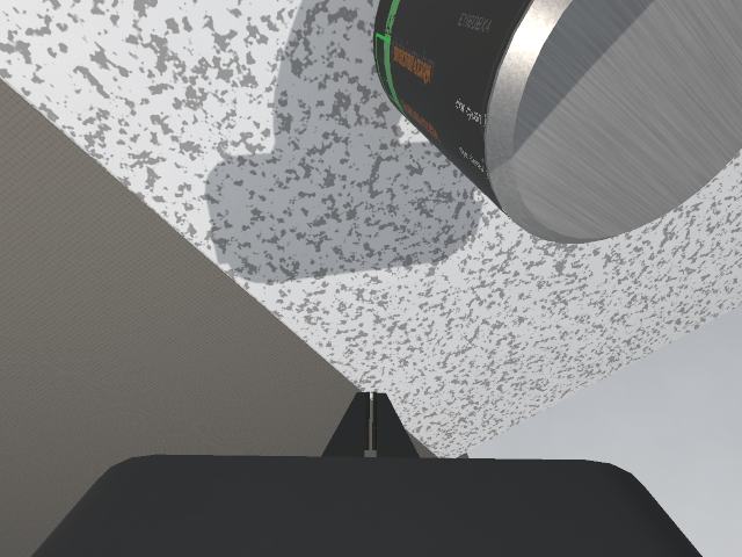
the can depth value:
0.084 m
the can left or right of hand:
right
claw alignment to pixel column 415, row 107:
right: 0.014 m, then up: 0.101 m
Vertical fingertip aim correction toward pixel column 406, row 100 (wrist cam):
up
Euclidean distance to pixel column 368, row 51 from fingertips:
0.139 m
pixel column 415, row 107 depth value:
0.133 m
